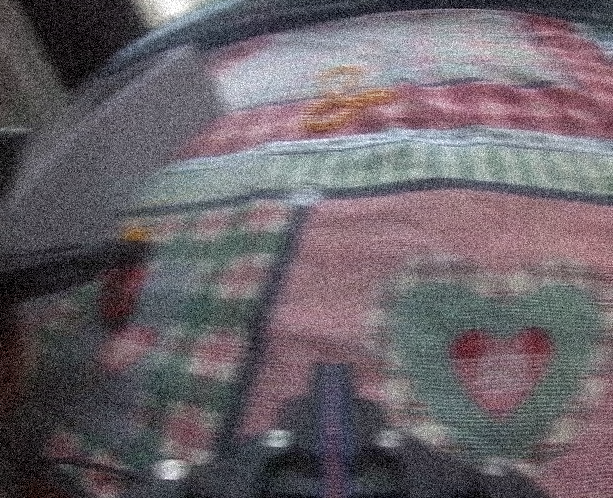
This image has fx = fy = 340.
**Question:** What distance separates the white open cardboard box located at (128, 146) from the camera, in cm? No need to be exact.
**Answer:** The camera is 31 cm from the white open cardboard box located at (128, 146).

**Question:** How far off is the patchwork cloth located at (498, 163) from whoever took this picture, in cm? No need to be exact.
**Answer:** 20 cm.

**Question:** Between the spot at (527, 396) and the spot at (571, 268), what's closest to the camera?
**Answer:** The nearer one is the spot at (527, 396).

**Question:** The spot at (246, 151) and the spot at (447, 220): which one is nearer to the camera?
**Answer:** The spot at (447, 220) is closest.

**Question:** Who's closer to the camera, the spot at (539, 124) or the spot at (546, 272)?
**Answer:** The spot at (546, 272).

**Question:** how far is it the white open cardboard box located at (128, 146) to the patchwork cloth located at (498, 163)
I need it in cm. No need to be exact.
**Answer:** 34 cm

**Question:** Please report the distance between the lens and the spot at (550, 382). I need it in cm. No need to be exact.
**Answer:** Depth: 11 cm.

